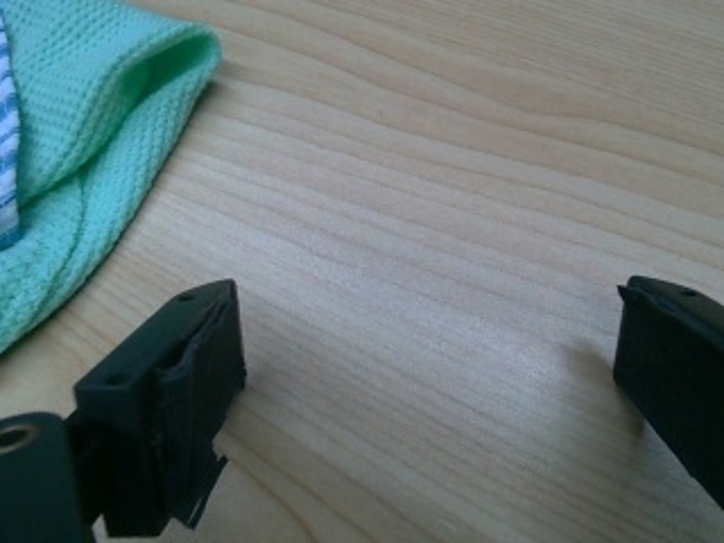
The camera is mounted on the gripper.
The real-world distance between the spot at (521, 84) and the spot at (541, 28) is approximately 0.028 m.
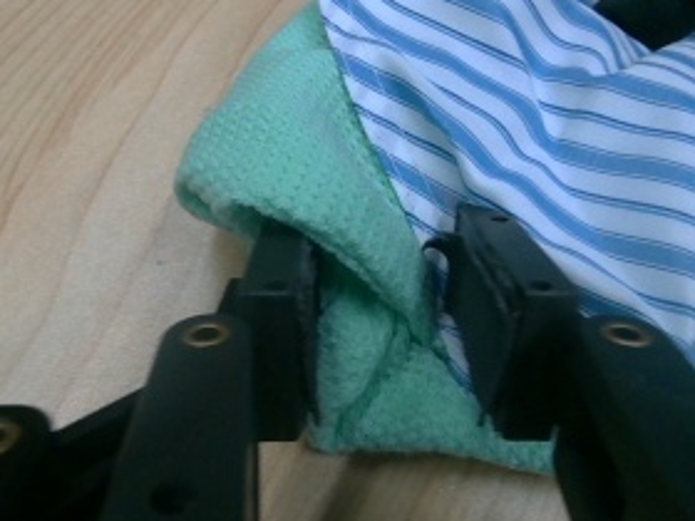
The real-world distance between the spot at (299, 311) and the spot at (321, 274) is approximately 0.021 m.
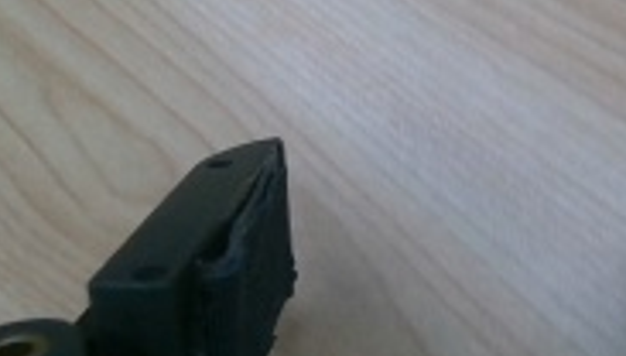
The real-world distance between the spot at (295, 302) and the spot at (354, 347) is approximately 0.011 m.
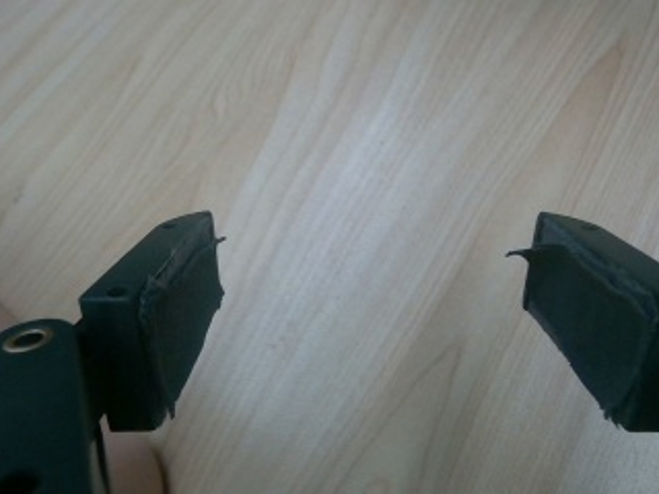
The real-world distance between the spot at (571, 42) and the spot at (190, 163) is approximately 0.180 m.
